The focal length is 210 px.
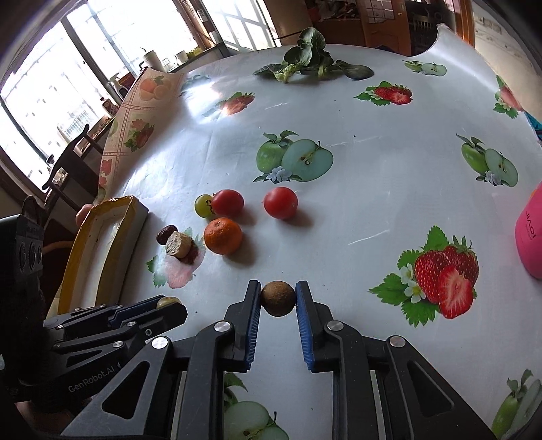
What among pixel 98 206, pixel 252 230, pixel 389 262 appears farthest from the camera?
pixel 98 206

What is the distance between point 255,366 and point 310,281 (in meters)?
0.079

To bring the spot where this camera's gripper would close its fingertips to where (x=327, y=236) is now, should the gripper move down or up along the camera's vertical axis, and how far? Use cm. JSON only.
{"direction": "up", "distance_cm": 3.3}

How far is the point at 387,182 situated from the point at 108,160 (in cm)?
55.9

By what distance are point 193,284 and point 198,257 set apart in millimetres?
31

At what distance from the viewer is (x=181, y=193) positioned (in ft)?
0.885

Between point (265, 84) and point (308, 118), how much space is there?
14.4 cm

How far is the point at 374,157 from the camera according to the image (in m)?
0.193

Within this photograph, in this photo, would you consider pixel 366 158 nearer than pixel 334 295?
No

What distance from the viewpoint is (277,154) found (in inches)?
9.24

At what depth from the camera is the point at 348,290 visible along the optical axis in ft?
0.466

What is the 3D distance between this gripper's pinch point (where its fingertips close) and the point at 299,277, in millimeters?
37

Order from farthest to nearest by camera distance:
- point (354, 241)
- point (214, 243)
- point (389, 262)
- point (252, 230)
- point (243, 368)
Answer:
point (252, 230) > point (214, 243) > point (354, 241) > point (389, 262) > point (243, 368)

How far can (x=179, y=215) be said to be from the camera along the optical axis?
0.827 ft

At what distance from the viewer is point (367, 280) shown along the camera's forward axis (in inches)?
5.54

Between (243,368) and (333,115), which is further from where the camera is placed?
(333,115)

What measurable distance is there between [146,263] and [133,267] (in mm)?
30

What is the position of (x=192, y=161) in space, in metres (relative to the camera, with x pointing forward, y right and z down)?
(0.285, -0.128, -0.109)

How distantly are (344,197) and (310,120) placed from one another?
12.9 cm

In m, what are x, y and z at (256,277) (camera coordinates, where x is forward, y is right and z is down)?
(0.175, -0.017, 0.038)

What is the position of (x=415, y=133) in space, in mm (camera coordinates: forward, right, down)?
(187, 164, -117)

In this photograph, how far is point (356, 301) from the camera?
136 mm

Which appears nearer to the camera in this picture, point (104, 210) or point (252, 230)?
point (252, 230)

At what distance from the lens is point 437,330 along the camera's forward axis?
100mm

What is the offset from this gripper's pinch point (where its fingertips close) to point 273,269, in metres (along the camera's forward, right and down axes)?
(0.045, -0.003, -0.006)

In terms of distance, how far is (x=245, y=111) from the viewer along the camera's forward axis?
0.285 meters

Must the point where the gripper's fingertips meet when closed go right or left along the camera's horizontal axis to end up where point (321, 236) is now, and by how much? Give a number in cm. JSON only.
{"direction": "right", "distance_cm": 3.7}
